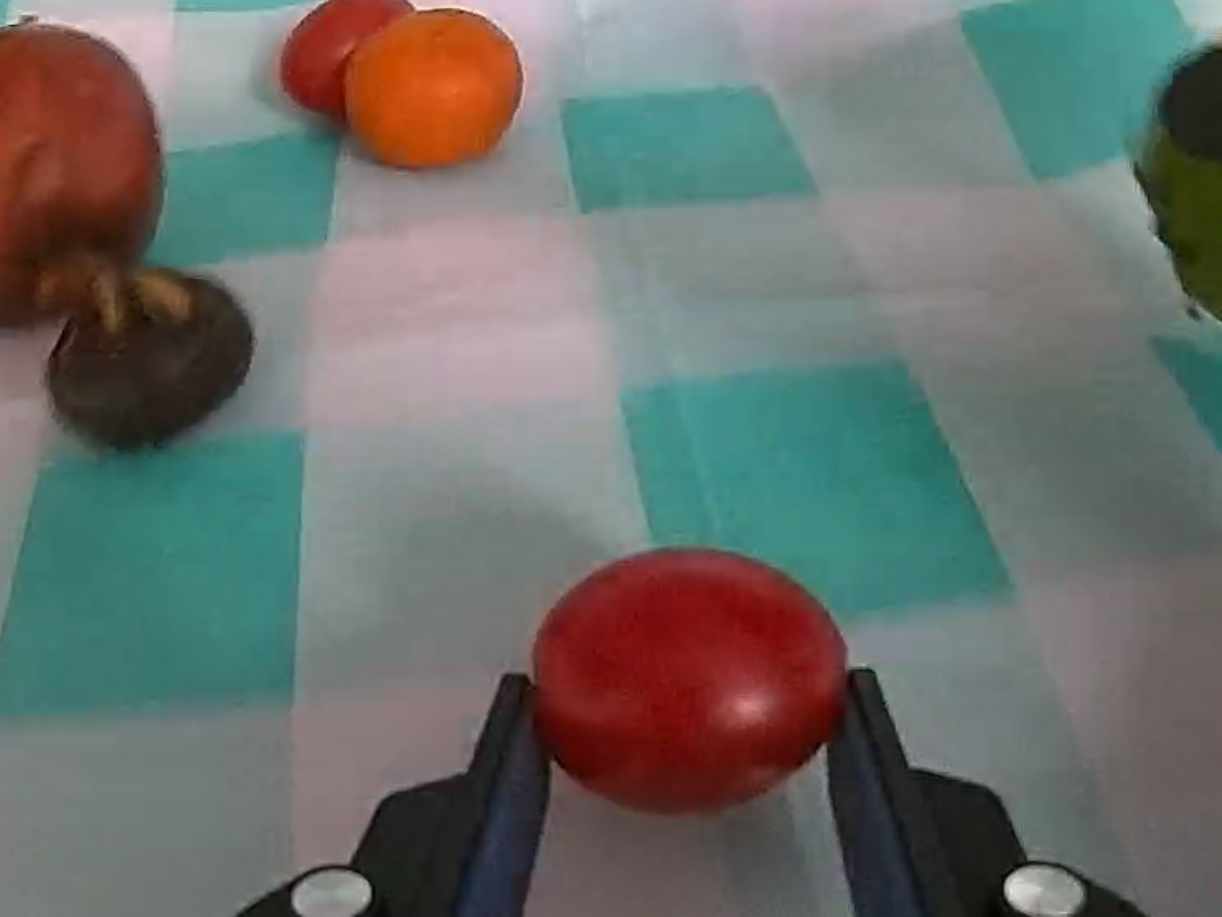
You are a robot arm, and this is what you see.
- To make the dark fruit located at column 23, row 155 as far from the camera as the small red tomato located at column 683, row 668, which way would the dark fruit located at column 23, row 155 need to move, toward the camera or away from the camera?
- Toward the camera.
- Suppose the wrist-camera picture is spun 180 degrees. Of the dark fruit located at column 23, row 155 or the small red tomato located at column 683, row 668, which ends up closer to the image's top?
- The small red tomato.
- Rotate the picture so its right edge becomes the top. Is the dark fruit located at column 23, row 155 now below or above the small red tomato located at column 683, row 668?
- Below.
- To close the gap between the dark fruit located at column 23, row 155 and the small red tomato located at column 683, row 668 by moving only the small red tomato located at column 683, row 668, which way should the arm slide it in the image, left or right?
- Left.
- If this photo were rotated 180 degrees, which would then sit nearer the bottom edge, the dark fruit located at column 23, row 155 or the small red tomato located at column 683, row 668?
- The dark fruit.
